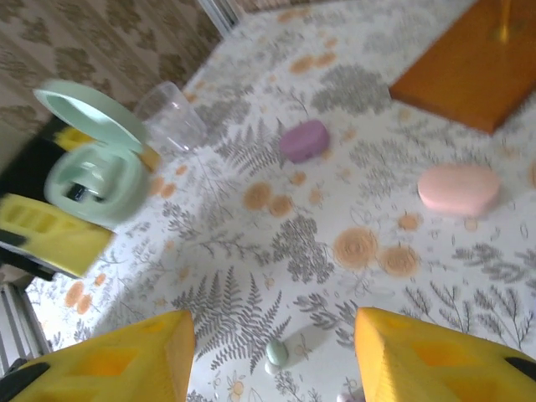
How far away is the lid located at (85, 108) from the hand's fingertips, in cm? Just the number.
12.7
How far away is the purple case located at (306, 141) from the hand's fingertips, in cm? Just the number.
30.7
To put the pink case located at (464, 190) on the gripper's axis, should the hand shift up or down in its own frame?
down
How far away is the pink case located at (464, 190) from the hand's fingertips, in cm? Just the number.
23.0
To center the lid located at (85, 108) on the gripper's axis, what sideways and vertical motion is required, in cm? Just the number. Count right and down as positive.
(-8.5, -4.7)
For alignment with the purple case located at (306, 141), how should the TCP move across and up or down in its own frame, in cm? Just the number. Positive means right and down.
(4.2, 2.7)
